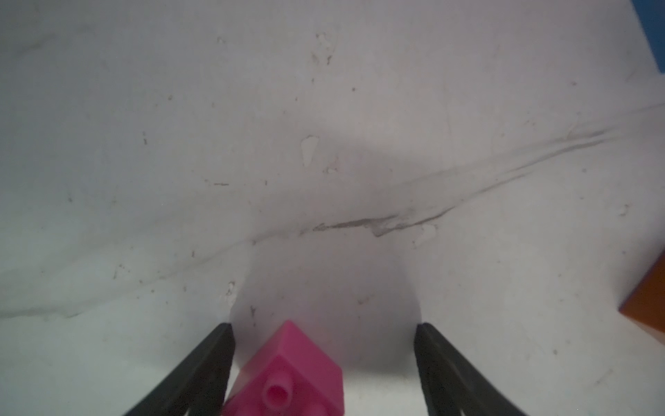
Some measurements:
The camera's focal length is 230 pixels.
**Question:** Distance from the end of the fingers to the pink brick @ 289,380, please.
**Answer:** around 1.0 inches

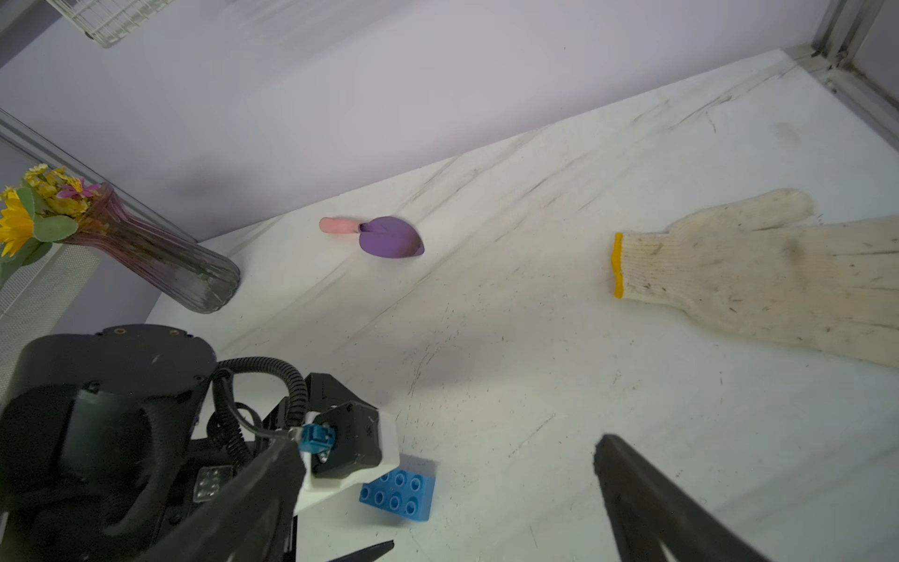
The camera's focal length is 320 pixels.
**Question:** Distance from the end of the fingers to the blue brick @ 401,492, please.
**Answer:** around 9.0 inches

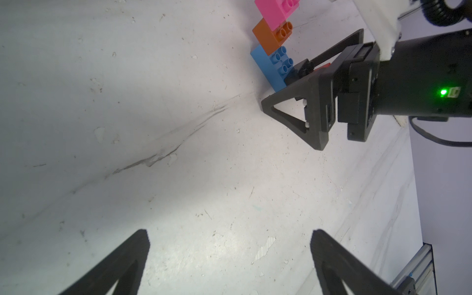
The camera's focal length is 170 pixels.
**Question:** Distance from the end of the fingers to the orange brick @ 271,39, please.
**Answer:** around 7.3 inches

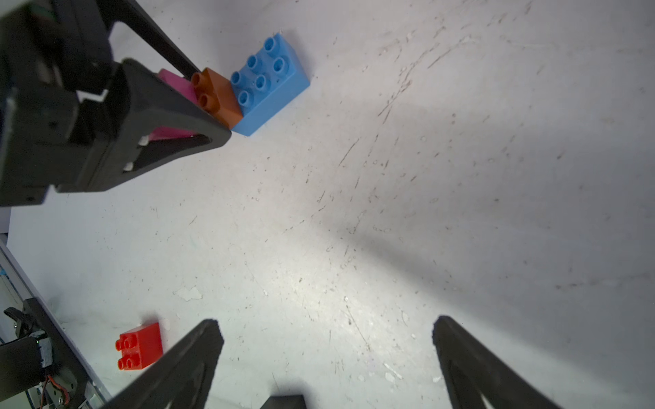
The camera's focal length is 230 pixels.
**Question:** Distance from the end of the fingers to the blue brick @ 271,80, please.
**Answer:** around 5.6 inches

